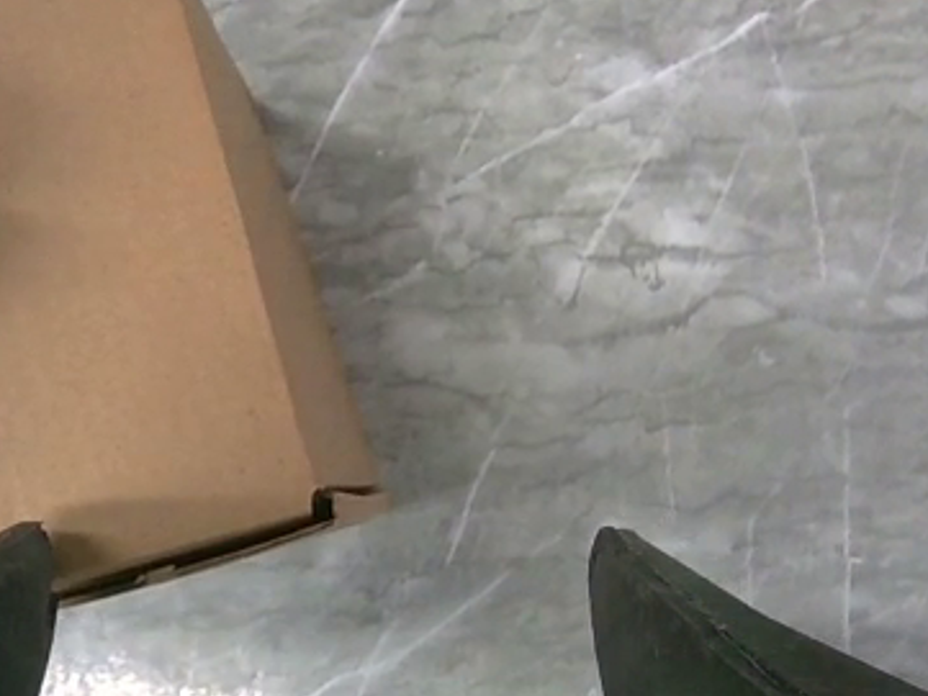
How far is the cardboard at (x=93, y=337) displaced sideways from the gripper fingers (centimetres)? Answer: 3.4 cm to the left
What's the range from the camera to the cardboard (centimetres)? Answer: 15.1 cm
